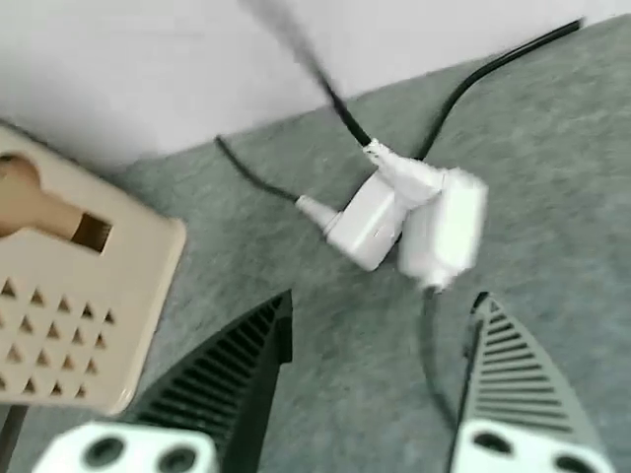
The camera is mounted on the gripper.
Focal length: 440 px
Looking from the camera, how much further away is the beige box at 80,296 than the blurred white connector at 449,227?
About 60 millimeters

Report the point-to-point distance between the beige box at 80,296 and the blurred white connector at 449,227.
About 203 millimeters

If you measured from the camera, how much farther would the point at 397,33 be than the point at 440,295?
About 37 millimeters

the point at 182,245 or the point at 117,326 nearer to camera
The point at 117,326

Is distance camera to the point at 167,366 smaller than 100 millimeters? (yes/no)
No

